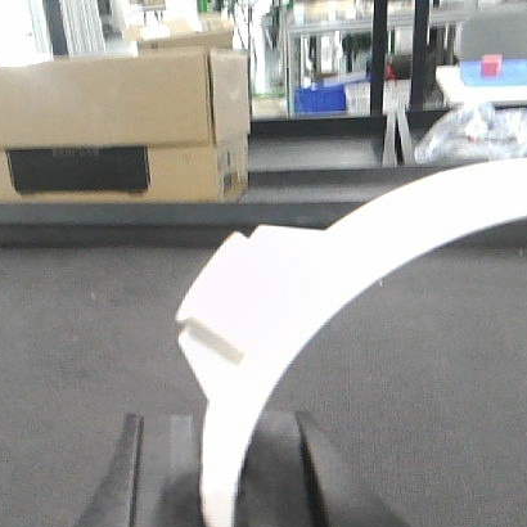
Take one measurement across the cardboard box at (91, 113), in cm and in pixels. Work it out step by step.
Actual size ≈ 21.9 cm
Edge pixels: (91, 58), (93, 200)
Apparent size = sqrt((93 - 91)^2 + (200 - 58)^2) = 142 px
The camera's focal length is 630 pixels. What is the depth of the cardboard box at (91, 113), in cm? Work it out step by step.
Distance = focal length * actual size / apparent size = 630 * 21.9 / 142 = 97.2 cm
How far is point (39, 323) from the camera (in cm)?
85.3
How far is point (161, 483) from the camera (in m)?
0.090
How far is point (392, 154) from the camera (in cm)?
159.5
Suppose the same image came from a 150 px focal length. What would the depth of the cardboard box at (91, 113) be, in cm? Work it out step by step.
Distance = focal length * actual size / apparent size = 150 * 21.9 / 142 = 23.1 cm
